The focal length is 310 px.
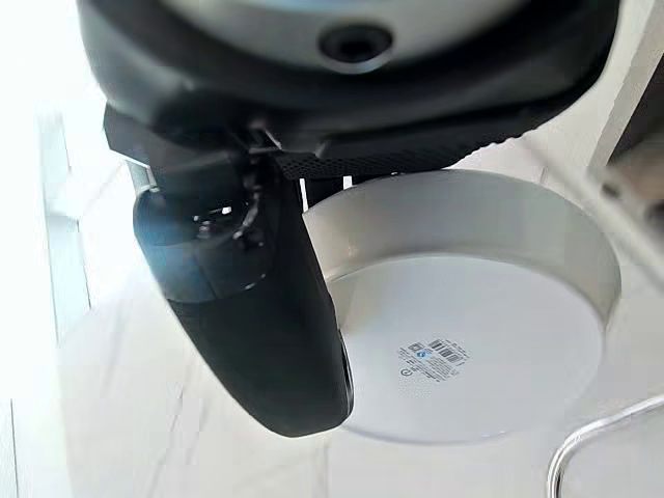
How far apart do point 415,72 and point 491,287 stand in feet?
0.31

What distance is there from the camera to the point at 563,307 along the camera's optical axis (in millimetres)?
121

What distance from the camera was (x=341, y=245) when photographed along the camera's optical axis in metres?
0.12

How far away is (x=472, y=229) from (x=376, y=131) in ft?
0.23

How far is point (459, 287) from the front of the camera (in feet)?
0.38

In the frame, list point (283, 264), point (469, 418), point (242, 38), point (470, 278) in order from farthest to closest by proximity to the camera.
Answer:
point (469, 418)
point (470, 278)
point (283, 264)
point (242, 38)

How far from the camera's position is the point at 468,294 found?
11.8cm

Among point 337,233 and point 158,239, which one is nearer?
point 158,239

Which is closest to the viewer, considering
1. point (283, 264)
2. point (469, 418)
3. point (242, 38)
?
point (242, 38)

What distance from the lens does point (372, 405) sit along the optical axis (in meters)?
0.17

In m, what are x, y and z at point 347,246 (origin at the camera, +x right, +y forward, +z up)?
(0.006, 0.115, 0.005)

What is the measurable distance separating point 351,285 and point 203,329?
6.3 centimetres

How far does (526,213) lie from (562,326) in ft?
0.16

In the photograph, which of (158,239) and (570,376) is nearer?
(158,239)

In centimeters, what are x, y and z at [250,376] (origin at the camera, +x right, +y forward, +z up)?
(-1.9, 7.3, -2.7)

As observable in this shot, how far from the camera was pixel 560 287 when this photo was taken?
0.12m

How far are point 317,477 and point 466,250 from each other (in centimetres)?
73.1

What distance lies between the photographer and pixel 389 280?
11.5 cm

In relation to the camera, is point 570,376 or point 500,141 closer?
point 500,141

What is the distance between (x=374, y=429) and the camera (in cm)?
18.8

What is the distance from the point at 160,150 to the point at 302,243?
0.03m

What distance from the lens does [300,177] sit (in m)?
0.08

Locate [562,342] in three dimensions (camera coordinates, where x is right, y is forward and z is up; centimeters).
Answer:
(9.6, 12.9, -3.4)
